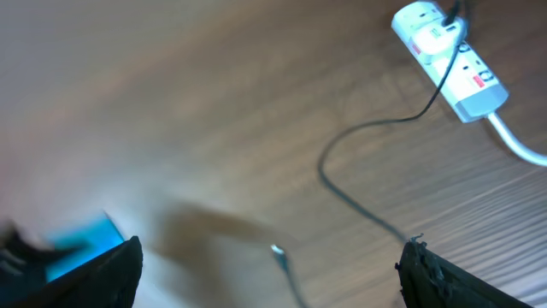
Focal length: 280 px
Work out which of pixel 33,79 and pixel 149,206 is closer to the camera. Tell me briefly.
Pixel 149,206, it seems.
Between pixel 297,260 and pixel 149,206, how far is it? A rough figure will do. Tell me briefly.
Straight line: 26 centimeters.
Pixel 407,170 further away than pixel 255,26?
no
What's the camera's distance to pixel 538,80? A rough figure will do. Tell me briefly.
The camera is 40 centimeters from pixel 538,80.
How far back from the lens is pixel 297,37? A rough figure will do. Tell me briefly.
50 centimeters or so.
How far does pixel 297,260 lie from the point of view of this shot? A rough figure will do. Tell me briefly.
40 centimeters, roughly.
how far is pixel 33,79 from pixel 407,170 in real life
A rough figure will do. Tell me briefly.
approx 76 centimeters
